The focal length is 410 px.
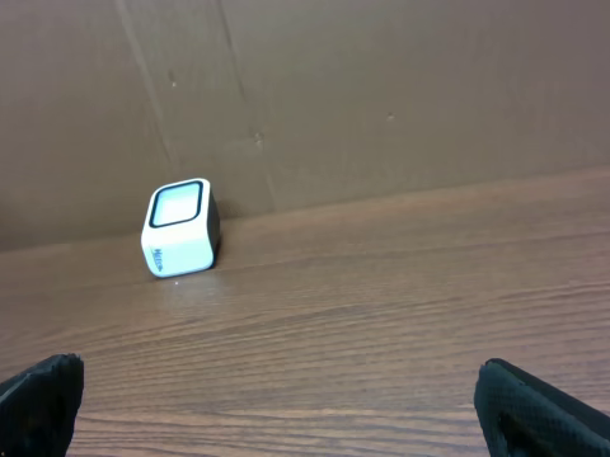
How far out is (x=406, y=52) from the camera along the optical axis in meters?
0.528

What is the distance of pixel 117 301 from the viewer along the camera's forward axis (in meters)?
0.507

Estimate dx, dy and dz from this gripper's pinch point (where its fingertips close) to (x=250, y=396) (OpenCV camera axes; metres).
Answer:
(-0.038, 0.101, 0.235)

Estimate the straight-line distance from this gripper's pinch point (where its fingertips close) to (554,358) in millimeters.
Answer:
287

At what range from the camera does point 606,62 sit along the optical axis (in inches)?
19.95

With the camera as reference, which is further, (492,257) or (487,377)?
(492,257)

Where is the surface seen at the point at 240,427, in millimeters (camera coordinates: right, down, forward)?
(-48, 149, 305)

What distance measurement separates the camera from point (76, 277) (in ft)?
1.948

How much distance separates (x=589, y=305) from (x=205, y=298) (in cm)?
36.9

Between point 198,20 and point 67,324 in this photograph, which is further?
point 198,20

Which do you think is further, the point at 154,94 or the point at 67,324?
the point at 154,94

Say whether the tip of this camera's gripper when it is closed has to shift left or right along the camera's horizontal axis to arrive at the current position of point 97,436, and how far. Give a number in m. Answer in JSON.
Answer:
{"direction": "left", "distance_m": 0.162}

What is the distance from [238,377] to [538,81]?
1.629 feet

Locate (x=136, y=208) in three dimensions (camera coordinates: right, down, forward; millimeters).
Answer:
(-291, -34, 693)

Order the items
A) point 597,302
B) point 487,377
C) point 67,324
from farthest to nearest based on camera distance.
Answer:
point 67,324 > point 597,302 > point 487,377

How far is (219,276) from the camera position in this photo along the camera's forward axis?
510mm

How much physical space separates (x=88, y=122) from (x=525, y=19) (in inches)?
24.49

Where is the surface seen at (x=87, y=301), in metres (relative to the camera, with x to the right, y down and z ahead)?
(-0.287, 0.096, 0.524)

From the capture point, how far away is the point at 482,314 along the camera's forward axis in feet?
1.185

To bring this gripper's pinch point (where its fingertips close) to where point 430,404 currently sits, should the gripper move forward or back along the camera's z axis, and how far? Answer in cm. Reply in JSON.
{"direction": "forward", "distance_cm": 19.8}

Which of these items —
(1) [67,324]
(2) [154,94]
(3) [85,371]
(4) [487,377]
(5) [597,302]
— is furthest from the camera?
(2) [154,94]

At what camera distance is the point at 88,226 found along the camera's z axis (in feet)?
2.382

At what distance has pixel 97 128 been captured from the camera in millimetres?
634

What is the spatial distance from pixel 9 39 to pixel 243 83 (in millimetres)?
365

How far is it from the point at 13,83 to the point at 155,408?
1.899 feet

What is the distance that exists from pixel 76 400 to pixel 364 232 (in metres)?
0.459

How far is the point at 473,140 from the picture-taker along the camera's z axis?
1.863 ft
